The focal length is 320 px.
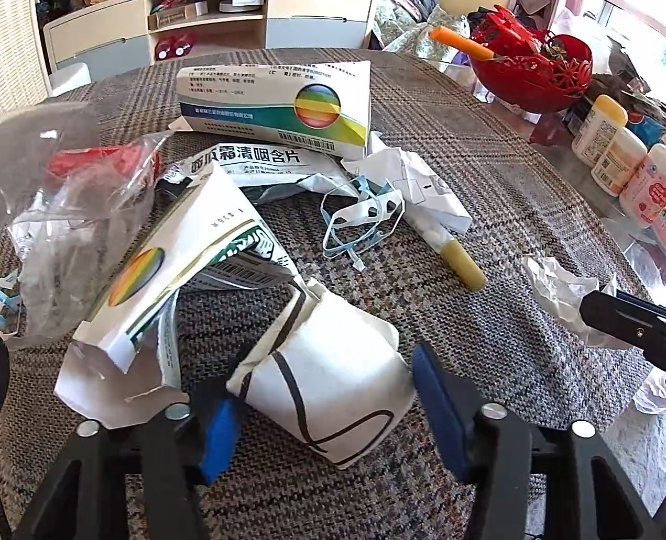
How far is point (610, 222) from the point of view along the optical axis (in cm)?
29.7

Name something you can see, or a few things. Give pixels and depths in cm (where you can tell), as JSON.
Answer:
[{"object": "clear plastic bag", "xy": [64, 224]}, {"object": "crushed white paper cup", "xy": [331, 375], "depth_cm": 9.0}, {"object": "small yellow-tipped tube", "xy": [462, 266], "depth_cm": 16.8}, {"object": "torn white carton", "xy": [153, 287], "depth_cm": 7.3}]

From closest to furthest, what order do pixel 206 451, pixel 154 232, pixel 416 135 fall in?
pixel 206 451
pixel 154 232
pixel 416 135

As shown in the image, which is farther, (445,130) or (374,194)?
(445,130)

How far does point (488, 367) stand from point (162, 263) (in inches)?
5.81

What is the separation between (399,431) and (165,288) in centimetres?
10.5

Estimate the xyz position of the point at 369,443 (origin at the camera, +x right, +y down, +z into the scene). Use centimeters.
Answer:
(1.3, 6.2, 10.3)

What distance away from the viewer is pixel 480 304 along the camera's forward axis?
0.163m

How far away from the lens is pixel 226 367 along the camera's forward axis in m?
0.129

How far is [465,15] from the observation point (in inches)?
46.08

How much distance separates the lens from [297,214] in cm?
18.4

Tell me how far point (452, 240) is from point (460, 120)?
200mm

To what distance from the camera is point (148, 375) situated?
0.087 m

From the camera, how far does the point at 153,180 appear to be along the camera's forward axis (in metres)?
0.179

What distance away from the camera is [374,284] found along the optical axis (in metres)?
0.163

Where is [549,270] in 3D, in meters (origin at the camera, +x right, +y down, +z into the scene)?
(0.111, 0.000, 0.139)

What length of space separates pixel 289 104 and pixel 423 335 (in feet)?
0.500

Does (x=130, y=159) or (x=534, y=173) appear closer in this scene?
(x=130, y=159)
